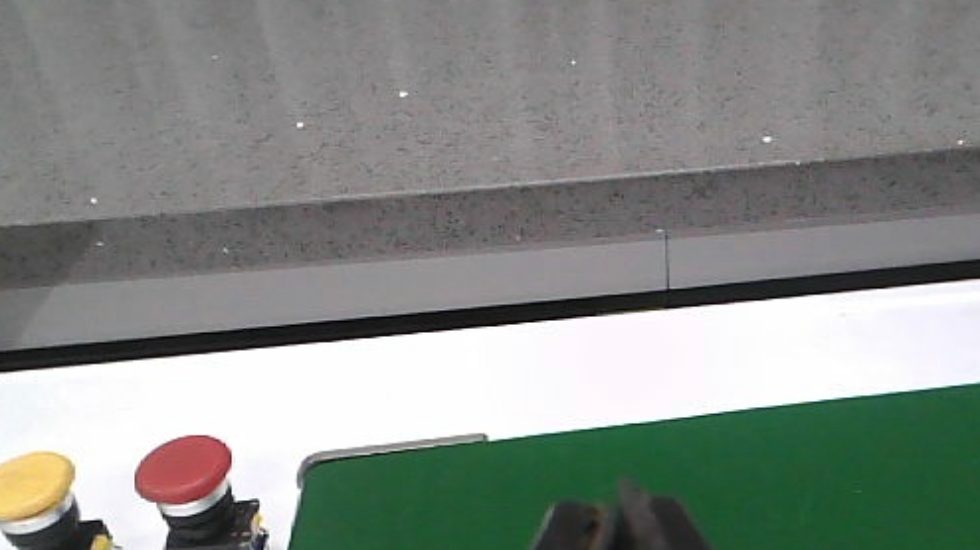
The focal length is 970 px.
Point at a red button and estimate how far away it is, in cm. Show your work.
Pixel: (187, 467)
Endpoints: (137, 469), (228, 469)
Size in the image = 228 − 137 = 91 px
Real size ≈ 3.7 cm
Depth = focal length × real size / size in the image = 970 × 3.7 / 91 = 39.4 cm
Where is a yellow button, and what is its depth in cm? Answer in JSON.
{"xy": [24, 487], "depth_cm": 40.0}
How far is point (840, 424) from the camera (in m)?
0.412
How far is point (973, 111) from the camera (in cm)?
59.8
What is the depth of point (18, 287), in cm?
57.1
